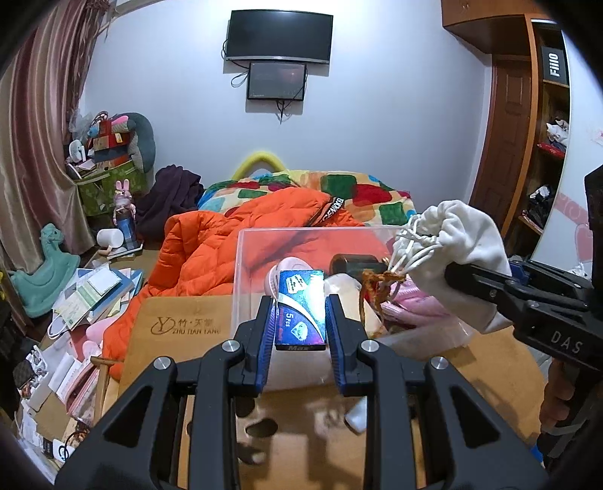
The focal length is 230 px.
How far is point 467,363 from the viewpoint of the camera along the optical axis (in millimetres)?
194

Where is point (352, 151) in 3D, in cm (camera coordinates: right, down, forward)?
(40.7, -73.3, 172.1)

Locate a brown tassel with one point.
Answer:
(377,282)

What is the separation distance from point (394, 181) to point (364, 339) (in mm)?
2094

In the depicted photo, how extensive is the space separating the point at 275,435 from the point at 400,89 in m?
2.08

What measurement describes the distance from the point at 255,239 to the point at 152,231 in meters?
0.76

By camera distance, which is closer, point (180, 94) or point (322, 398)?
point (322, 398)

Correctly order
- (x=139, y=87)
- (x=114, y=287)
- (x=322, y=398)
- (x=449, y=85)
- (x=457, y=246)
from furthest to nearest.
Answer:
(x=449, y=85) > (x=139, y=87) > (x=114, y=287) > (x=322, y=398) > (x=457, y=246)

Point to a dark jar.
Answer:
(350, 264)

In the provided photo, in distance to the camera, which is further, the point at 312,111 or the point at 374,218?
the point at 312,111

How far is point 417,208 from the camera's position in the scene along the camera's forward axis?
2.12m

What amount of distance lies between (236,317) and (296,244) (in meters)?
0.13

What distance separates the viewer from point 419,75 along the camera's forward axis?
1378mm

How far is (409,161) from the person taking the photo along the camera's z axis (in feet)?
5.96

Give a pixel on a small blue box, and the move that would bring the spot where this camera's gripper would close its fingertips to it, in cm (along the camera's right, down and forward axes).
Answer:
(300,308), offset (0.0, 0.0, -1.1)

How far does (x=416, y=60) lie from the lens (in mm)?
1296

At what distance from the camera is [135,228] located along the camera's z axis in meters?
0.81

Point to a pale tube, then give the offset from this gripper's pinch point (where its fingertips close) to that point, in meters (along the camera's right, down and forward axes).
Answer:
[356,414], offset (0.045, 0.105, 0.018)

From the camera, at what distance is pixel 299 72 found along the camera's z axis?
4.203ft

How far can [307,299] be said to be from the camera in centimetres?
12.3

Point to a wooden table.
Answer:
(181,324)

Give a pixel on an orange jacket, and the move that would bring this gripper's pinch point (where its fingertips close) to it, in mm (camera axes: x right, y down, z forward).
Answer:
(211,249), offset (-149, -25, 231)

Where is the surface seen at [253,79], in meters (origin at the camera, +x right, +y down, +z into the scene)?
(-0.328, -1.117, 1.270)
